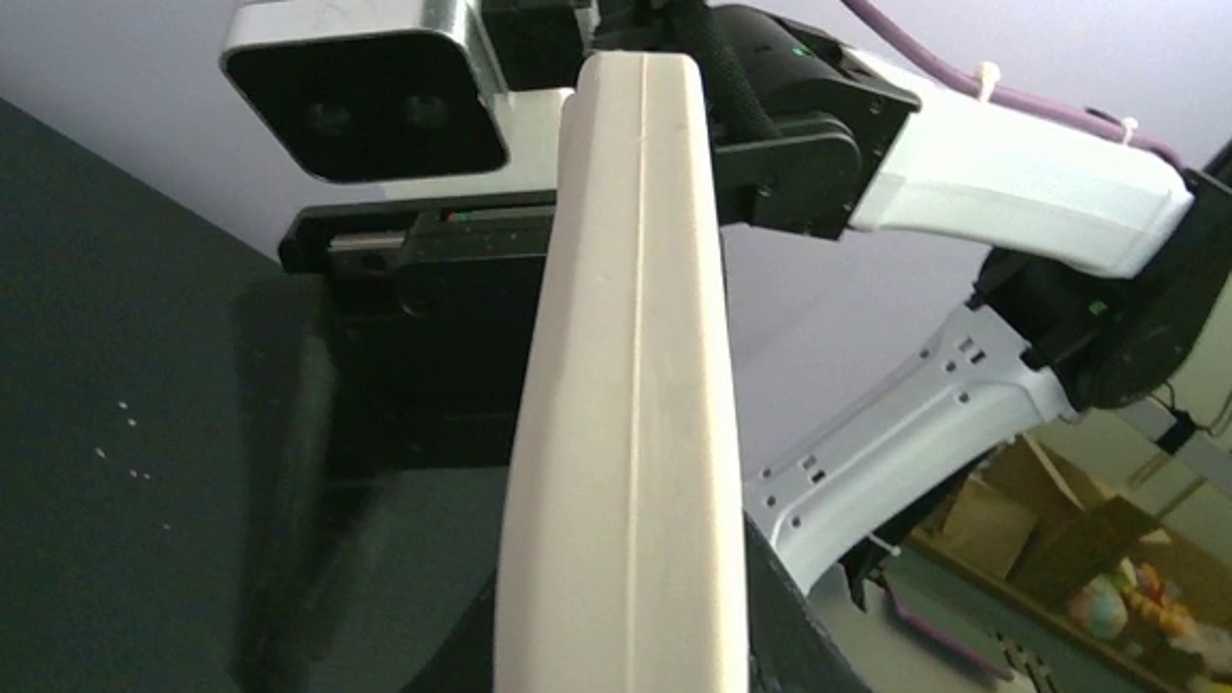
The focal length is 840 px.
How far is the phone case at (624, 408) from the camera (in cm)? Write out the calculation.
True span ≈ 1.9 cm
Edge pixels: (521, 408), (734, 408)
Apparent span = 734 − 521 = 213 px
Distance = focal length × true span / apparent span = 840 × 1.9 / 213 = 7.5 cm
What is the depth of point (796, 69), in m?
0.26
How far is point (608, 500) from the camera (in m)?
0.07
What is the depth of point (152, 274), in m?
0.59
